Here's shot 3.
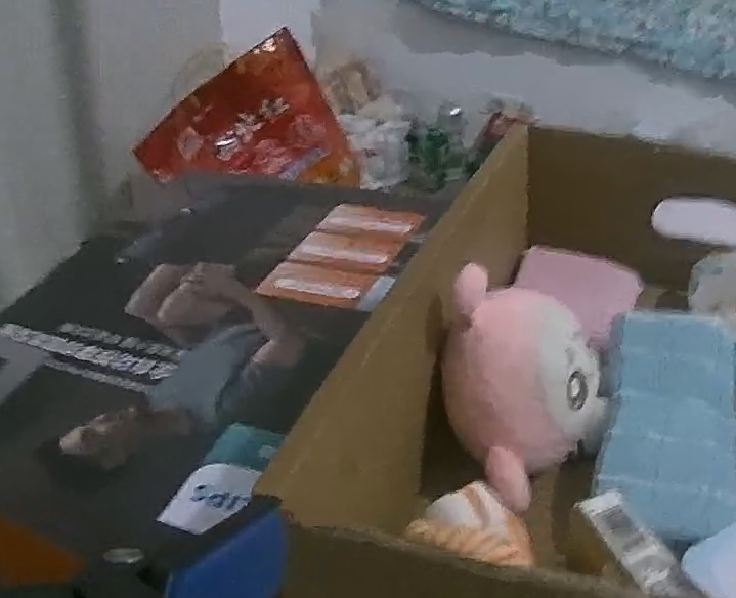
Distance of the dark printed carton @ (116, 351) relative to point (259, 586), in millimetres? Approximately 529 millimeters
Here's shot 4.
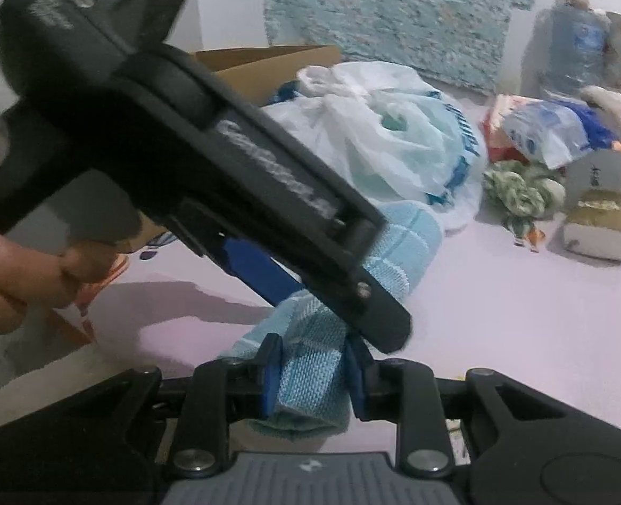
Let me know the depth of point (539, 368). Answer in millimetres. Approximately 197 millimeters
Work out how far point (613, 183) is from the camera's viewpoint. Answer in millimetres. Approximately 287 millimeters
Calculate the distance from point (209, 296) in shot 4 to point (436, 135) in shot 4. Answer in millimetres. Approximately 215 millimeters
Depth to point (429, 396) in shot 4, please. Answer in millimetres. Approximately 79 millimeters
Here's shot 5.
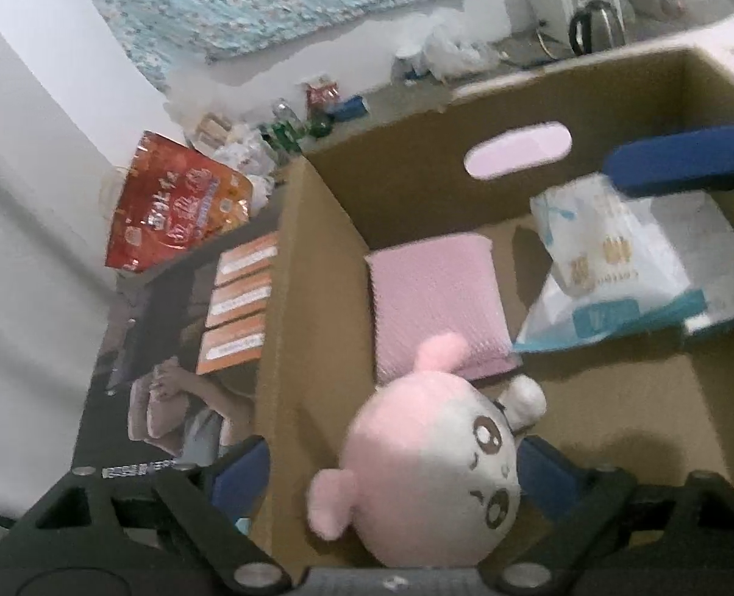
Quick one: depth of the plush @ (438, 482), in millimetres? Approximately 159 millimeters
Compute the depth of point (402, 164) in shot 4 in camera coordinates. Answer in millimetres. Approximately 296 millimeters
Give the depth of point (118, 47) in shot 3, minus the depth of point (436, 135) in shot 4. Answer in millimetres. 1189 millimeters
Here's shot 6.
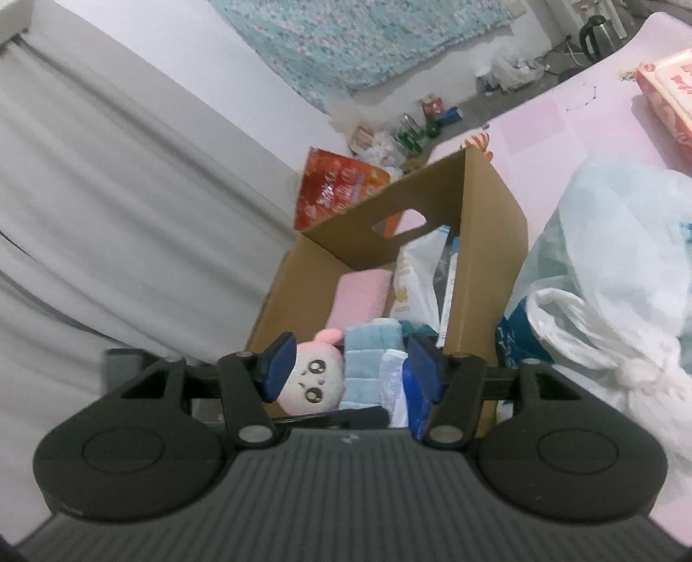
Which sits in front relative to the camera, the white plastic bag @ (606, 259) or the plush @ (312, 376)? The white plastic bag
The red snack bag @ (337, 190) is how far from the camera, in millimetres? Approximately 1512 millimeters
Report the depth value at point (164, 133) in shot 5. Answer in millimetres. Approximately 1468 millimeters
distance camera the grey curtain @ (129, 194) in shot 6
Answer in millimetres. Approximately 1161 millimeters
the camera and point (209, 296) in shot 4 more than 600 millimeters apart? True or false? False
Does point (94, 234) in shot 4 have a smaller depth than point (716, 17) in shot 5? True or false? True
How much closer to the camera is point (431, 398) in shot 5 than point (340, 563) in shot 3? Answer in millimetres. 56 millimeters
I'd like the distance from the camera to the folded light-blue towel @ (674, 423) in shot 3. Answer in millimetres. Approximately 366 millimeters
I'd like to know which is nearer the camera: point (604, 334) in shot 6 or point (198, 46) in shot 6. Point (604, 334) in shot 6
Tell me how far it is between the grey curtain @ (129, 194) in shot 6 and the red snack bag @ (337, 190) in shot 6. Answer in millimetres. Approximately 979 millimeters
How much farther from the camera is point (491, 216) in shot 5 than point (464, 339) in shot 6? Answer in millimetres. 156 millimeters
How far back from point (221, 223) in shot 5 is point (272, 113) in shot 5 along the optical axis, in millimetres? Approximately 299 millimeters
